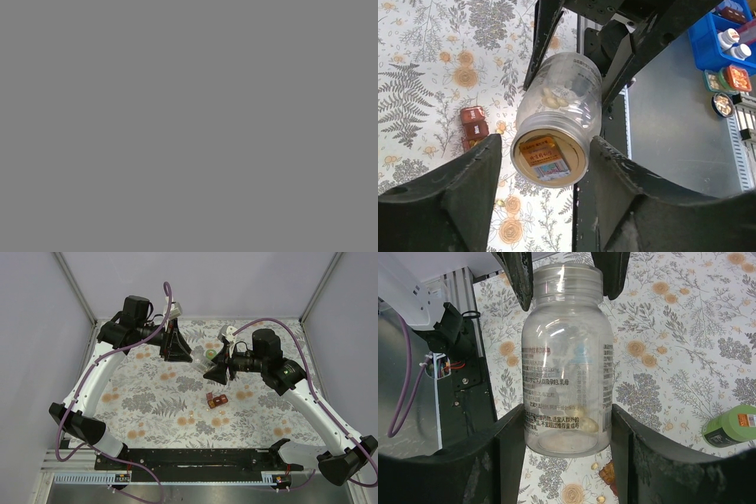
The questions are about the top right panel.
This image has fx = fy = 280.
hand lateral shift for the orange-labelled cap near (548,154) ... Right: 0.1 inches.
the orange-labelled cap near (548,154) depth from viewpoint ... 5.3 inches.
